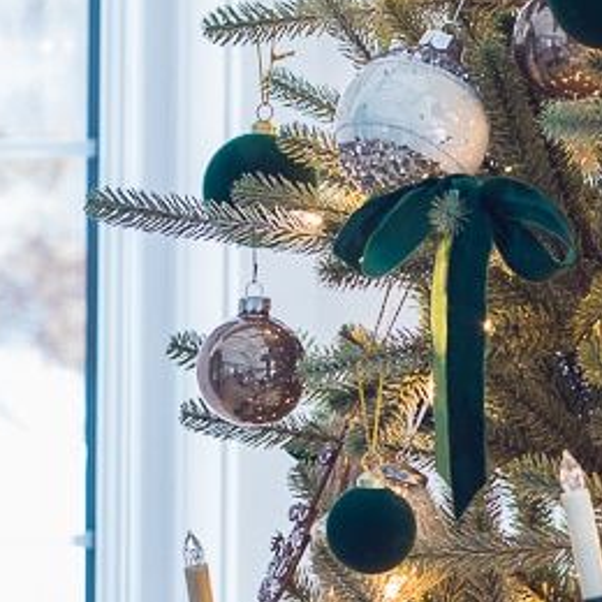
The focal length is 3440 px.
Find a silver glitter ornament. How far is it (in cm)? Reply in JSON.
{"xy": [410, 116], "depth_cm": 197.5}
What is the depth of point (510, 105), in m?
2.075
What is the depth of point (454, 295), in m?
1.876
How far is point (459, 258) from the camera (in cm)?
187.2
